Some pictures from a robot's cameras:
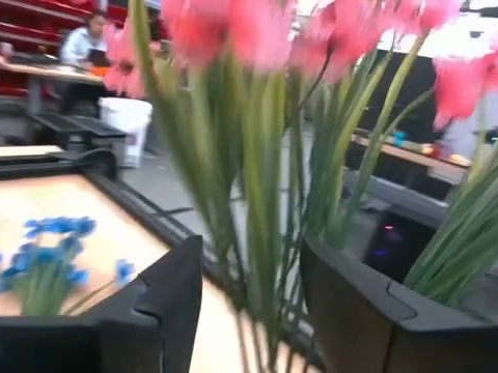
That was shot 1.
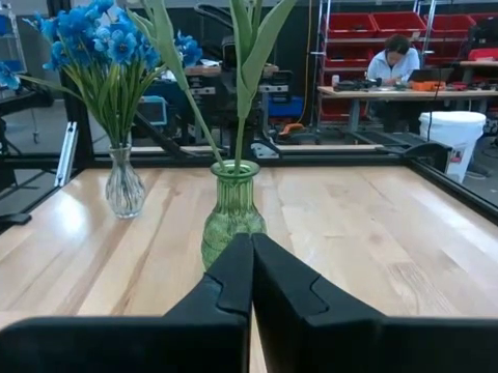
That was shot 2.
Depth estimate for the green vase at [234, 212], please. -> 33.2 cm
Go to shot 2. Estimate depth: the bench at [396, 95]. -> 297.5 cm
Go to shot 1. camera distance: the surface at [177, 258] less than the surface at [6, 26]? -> yep
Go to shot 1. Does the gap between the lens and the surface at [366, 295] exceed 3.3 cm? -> yep
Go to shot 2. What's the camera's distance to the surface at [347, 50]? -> 414.5 cm
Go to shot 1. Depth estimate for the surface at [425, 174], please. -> 288.8 cm
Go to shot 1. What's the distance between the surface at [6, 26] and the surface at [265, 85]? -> 429.9 cm
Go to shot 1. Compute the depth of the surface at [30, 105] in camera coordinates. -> 274.1 cm
